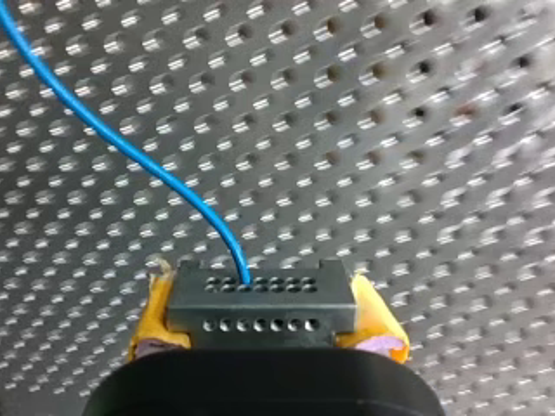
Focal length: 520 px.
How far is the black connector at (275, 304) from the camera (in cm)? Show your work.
True span ≈ 4.0 cm
Opposite edges: (167, 304), (354, 304)
Apparent span = 354 - 167 = 187 px
Depth = focal length × true span / apparent span = 520 × 4.0 / 187 = 11.1 cm
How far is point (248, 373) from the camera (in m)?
0.08
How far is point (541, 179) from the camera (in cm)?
24.0
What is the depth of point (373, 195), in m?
0.26
